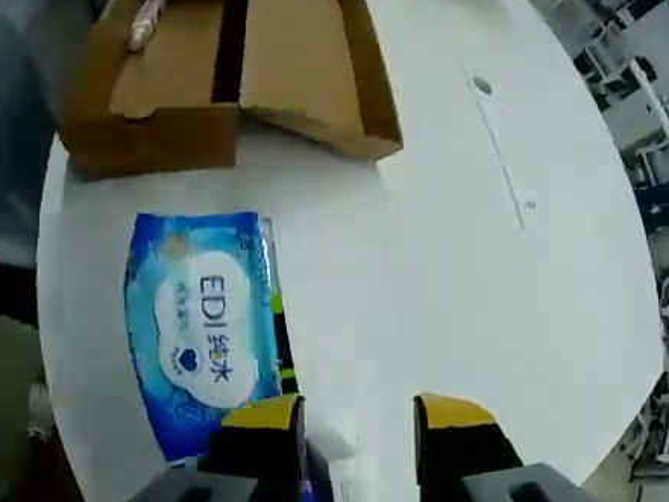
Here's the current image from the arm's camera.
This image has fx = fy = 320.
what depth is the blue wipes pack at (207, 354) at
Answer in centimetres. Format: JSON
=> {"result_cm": 21.2}
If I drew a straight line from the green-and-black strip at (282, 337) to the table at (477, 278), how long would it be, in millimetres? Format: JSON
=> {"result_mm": 224}
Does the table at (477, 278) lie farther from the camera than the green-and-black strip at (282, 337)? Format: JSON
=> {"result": true}
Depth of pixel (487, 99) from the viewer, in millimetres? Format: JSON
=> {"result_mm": 434}
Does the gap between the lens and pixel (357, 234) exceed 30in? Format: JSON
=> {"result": false}
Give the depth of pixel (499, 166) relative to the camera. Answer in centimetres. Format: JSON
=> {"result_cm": 39.9}
